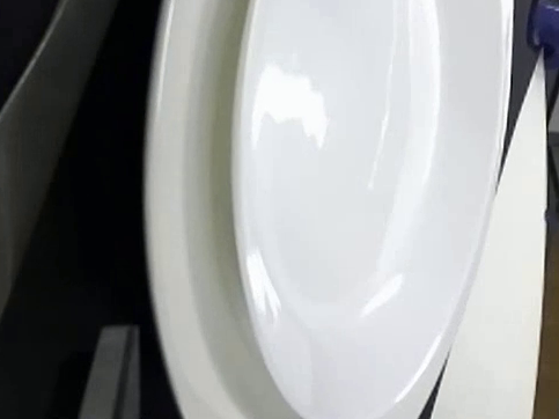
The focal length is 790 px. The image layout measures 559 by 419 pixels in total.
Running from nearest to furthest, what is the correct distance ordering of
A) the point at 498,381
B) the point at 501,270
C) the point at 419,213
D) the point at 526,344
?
the point at 419,213, the point at 501,270, the point at 498,381, the point at 526,344

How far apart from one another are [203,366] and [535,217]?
1.316 feet

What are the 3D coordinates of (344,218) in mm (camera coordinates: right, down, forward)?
(20, 3, 260)

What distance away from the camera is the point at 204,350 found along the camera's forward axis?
177 millimetres

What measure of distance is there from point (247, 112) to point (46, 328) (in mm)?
64

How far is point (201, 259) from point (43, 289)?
0.04 meters

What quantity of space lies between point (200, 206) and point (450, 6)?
16.9cm

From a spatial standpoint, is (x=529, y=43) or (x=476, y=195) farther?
(x=529, y=43)

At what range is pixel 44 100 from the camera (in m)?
0.16

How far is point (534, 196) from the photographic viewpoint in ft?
1.72

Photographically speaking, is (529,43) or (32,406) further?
(529,43)

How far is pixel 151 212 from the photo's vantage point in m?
0.15

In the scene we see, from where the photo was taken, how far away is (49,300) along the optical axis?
0.17 metres

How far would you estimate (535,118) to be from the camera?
0.49 meters

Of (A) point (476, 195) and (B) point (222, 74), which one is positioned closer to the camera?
(B) point (222, 74)

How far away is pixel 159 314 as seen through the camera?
16.0 cm

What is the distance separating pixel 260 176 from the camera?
8.26 inches

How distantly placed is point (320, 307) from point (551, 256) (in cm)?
386.9

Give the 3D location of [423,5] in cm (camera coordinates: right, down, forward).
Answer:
(4.9, -7.1, 28.8)

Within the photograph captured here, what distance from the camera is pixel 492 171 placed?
0.33 meters

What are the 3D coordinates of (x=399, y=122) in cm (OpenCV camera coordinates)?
(4.2, -3.1, 29.0)

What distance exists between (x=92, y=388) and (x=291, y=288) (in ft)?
0.35

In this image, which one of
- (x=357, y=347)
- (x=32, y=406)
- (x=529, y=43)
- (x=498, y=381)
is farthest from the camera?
(x=498, y=381)
